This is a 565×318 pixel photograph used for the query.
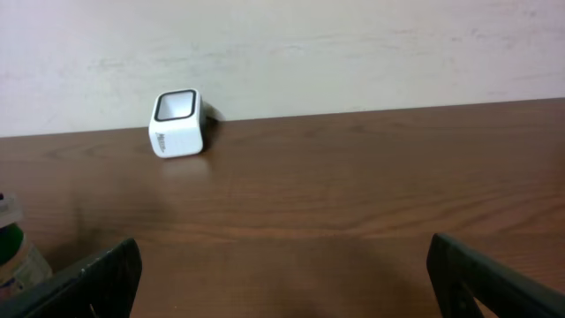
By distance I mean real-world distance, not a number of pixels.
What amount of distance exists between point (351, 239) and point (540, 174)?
0.893ft

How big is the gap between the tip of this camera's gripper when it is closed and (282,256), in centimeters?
21.0

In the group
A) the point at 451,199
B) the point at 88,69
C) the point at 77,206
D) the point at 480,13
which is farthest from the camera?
the point at 88,69

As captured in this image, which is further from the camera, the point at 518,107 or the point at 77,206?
the point at 518,107

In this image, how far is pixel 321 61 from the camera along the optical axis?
1.806 ft

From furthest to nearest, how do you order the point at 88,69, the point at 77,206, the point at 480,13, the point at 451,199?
the point at 88,69
the point at 480,13
the point at 77,206
the point at 451,199

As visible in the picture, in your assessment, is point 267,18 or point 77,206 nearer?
point 77,206

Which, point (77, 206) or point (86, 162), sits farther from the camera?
point (86, 162)

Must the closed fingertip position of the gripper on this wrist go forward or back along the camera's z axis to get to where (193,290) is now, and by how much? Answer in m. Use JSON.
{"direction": "forward", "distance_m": 0.177}

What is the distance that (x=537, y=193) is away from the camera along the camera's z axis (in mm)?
335

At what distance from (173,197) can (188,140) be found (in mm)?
118

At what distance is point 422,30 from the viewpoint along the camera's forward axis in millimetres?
512

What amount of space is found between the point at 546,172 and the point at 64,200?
0.671m

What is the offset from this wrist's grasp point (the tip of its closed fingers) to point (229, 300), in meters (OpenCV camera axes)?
(-0.046, 0.094, 0.163)

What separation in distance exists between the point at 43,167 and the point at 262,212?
1.484 ft

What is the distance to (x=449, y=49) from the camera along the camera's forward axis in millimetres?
524

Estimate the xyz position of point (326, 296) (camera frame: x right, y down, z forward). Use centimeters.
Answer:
(4.1, 12.2, 25.2)

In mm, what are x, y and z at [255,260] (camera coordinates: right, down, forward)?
(-25, 105, 295)

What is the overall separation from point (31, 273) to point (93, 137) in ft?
1.420

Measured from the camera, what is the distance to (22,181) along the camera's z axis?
48.8cm

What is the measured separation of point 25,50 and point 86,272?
2.410ft

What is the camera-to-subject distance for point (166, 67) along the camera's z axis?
1.891 ft

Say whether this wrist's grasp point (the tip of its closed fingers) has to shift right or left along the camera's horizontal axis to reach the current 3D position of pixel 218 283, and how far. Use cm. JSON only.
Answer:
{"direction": "left", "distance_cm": 5.9}

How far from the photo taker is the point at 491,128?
475 mm

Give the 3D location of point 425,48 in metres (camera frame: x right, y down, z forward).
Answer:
(0.269, -0.203, 0.527)

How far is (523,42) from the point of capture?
512mm

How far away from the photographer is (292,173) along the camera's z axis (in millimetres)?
422
